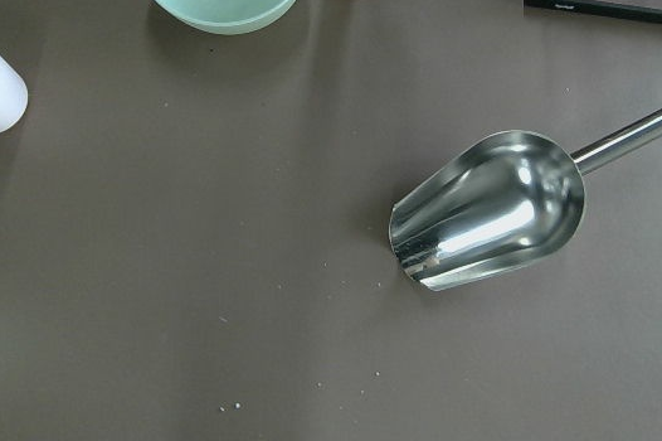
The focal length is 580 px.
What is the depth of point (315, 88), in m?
0.48
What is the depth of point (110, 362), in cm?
42.2
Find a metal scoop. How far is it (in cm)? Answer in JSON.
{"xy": [504, 204], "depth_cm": 43.8}
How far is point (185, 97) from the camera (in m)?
0.48
